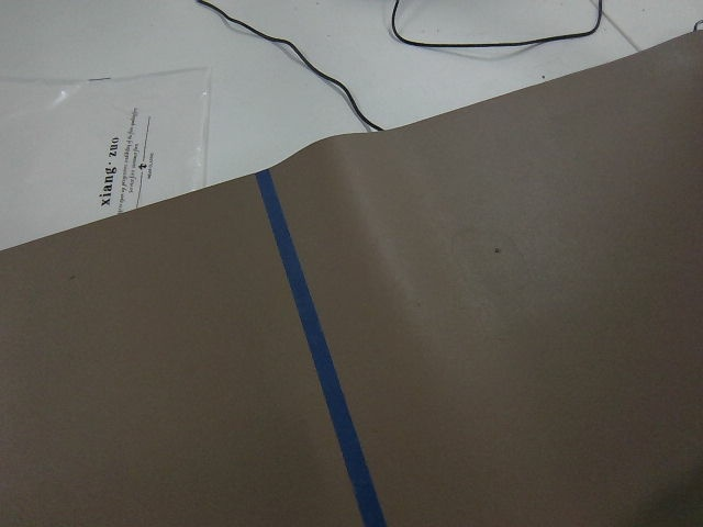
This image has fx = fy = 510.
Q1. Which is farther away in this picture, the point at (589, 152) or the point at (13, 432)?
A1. the point at (589, 152)

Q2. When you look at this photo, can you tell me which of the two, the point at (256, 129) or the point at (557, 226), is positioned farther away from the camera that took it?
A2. the point at (256, 129)

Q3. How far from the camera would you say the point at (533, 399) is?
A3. approximately 265 mm

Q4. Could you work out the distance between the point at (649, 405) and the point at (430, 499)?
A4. approximately 122 mm

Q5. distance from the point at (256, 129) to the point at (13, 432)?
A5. approximately 340 mm

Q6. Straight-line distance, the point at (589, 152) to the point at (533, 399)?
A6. approximately 175 mm

